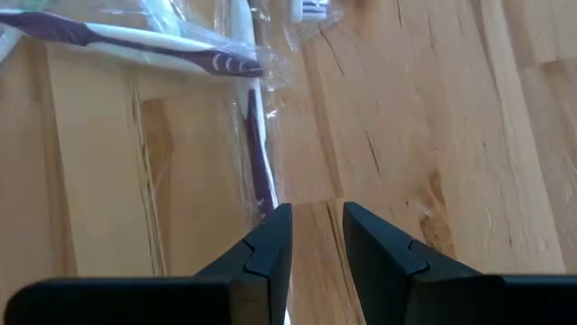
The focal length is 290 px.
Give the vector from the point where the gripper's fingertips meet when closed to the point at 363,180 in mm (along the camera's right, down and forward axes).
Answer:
(21, -10, 22)

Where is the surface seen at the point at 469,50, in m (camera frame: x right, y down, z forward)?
(0.080, -0.051, 0.132)

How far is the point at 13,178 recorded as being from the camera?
143 millimetres

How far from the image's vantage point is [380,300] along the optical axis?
0.241 ft

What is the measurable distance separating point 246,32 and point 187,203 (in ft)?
0.277

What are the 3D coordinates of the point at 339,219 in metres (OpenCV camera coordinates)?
(0.020, 0.026, 0.130)

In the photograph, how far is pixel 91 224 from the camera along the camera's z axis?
13.8cm

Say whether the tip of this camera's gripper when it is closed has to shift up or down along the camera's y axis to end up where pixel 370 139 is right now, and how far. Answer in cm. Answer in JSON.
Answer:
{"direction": "up", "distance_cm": 2.9}

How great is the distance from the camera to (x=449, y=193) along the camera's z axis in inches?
5.04

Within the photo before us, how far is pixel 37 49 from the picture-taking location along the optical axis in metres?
0.144

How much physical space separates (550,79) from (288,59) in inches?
4.60

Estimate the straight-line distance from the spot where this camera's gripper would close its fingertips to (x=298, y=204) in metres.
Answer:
0.025

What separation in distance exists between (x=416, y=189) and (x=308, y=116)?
5.8 centimetres

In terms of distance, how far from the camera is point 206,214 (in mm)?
135

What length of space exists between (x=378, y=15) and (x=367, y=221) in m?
0.101

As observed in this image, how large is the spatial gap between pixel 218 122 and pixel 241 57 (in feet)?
0.103

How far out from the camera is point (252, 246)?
2.74 inches

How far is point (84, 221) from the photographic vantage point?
0.455ft

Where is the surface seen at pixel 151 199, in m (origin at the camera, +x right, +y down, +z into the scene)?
(-0.068, 0.017, 0.137)

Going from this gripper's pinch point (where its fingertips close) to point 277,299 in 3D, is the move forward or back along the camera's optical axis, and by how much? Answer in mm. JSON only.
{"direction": "back", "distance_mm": 39}

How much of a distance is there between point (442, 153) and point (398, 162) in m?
0.019

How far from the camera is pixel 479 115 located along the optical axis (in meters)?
0.129
